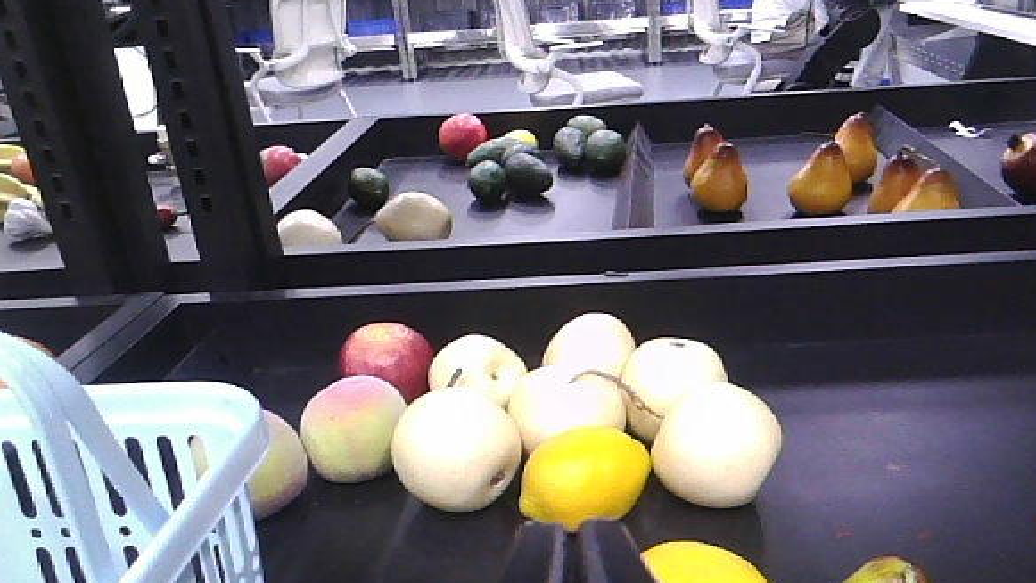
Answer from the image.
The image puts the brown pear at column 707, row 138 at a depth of 118.8 centimetres.
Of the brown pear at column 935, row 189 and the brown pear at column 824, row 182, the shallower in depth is the brown pear at column 935, row 189.
